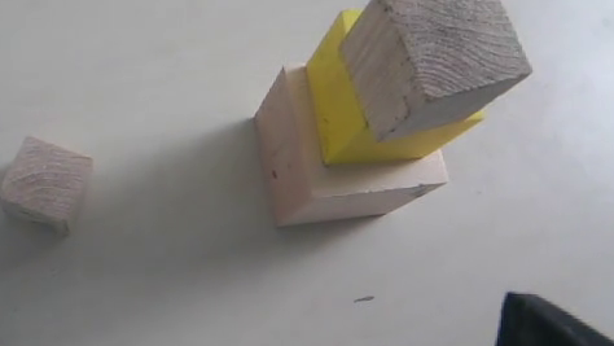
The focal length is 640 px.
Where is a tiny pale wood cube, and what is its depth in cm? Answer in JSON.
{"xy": [45, 180], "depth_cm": 34.7}
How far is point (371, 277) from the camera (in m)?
0.410
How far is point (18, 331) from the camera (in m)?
0.359
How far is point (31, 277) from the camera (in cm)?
36.9
